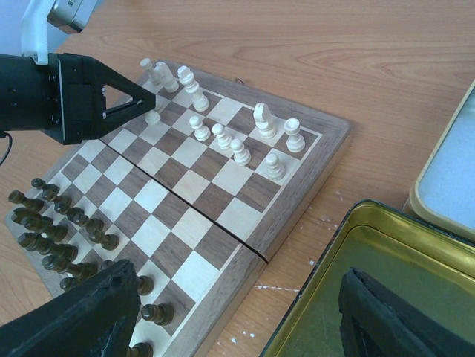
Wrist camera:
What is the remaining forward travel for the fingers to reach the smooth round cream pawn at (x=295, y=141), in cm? Around 17.4 centimeters to go.
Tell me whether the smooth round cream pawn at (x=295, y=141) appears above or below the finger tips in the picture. In the picture, the smooth round cream pawn at (x=295, y=141) is above the finger tips.
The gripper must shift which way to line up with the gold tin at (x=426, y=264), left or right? Right!
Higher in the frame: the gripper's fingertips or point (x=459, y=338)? The gripper's fingertips are higher in the frame.
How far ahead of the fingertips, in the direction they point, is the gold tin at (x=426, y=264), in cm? Roughly 8.8 centimeters ahead of the tips.
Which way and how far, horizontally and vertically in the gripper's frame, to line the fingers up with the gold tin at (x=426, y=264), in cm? Shift 13.5 centimeters to the right and 8.0 centimeters down.
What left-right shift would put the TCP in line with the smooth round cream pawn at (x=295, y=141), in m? Approximately 0.048 meters to the right.
